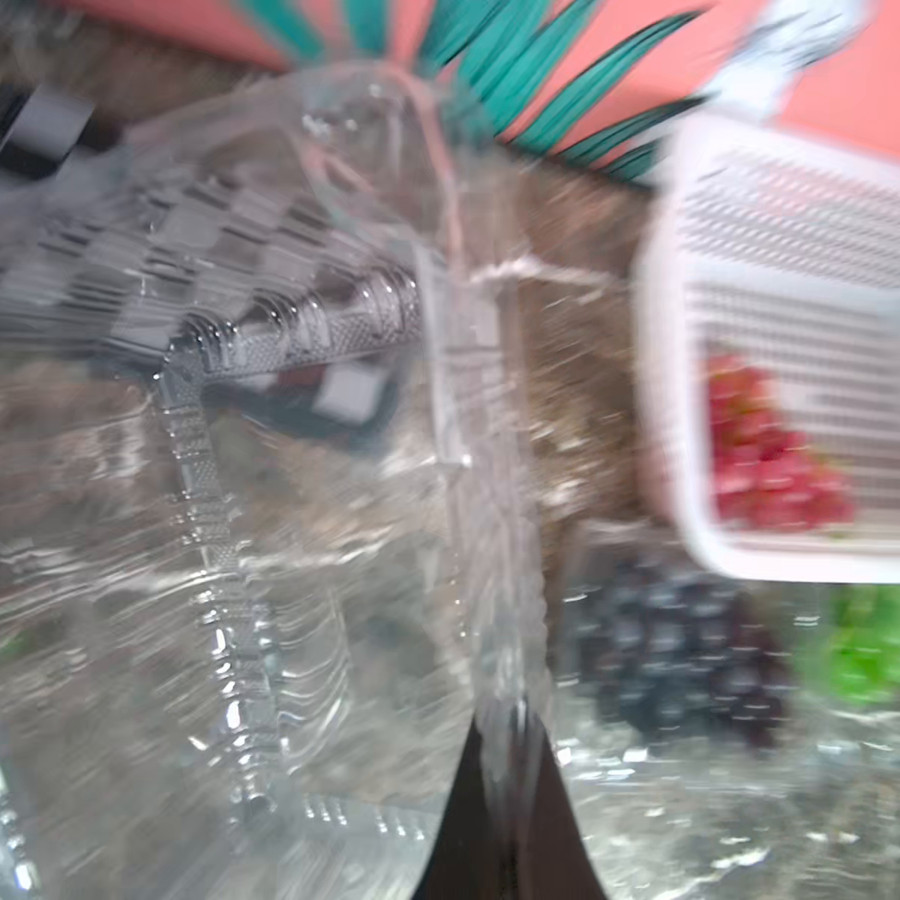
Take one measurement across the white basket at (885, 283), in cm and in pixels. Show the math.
True size ≈ 27.6 cm
Opposite edges: (882, 160), (882, 582)
Size in the image = 582 - 160 = 422 px
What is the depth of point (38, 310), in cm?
27.1
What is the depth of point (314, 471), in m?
0.317
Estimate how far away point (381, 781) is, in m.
0.295
